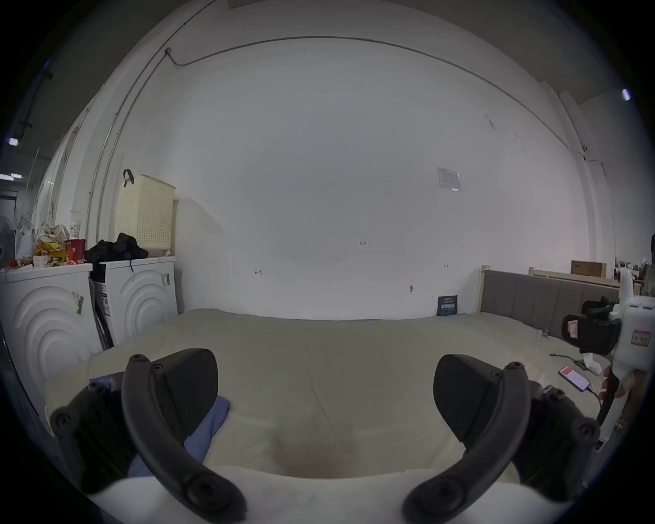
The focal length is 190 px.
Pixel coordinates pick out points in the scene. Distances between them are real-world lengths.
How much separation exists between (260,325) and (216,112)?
5.405 feet

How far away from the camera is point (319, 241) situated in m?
1.15

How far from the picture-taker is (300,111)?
43.30 inches

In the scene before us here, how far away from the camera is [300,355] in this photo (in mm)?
664

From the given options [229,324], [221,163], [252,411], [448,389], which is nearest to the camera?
[448,389]

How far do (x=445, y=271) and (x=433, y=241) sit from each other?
231mm

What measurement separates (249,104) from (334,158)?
33.57 inches

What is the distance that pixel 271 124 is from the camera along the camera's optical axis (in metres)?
1.10

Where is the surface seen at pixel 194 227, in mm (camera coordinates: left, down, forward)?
(933, -246, 1133)

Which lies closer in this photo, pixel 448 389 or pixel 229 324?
pixel 448 389

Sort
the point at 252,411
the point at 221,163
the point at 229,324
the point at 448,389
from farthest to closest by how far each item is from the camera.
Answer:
the point at 221,163 > the point at 229,324 > the point at 252,411 > the point at 448,389

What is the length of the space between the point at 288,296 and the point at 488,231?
1.58 metres

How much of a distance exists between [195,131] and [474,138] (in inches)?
91.84

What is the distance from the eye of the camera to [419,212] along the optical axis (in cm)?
115.7

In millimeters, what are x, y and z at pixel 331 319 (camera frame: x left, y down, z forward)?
(-19, 353, 1167)

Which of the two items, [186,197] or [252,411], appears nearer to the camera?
[252,411]

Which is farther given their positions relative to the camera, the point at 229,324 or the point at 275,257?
the point at 275,257

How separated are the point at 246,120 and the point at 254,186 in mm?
582

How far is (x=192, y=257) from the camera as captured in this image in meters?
1.14

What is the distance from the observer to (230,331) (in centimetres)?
81.5

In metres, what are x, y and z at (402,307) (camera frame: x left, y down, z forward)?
(-0.479, 0.287, 1.173)

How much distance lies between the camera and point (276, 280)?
3.791ft

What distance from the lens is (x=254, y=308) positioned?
3.804ft
